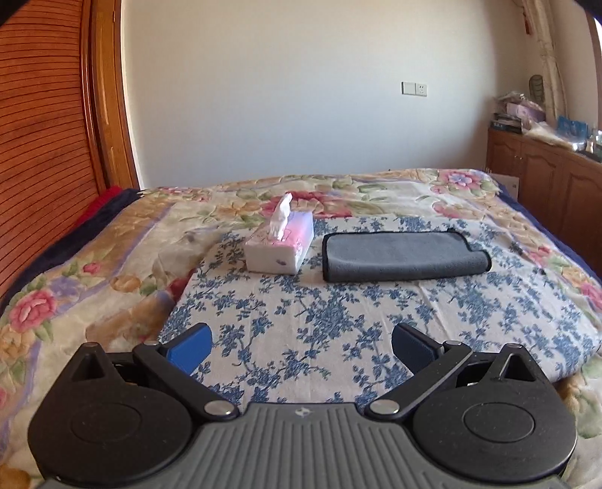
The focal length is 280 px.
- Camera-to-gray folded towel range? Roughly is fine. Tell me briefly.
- Looks like 48 centimeters.
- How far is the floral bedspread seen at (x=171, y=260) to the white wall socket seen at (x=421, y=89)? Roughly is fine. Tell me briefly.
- I'd say 171 centimeters.
